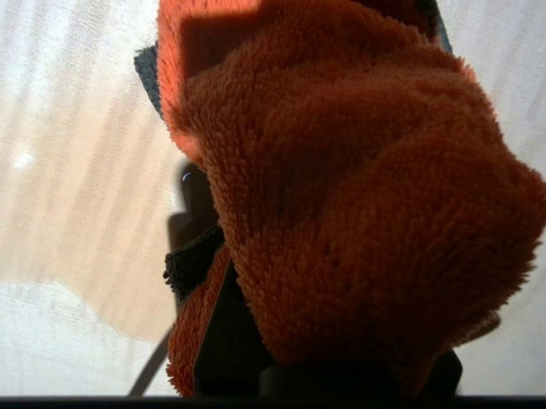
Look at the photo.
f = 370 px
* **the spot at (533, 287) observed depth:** 14.2 centimetres.
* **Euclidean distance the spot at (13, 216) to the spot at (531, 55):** 18.6 centimetres.
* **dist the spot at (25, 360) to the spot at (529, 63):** 22.9 centimetres.
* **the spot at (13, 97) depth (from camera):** 12.1 centimetres.
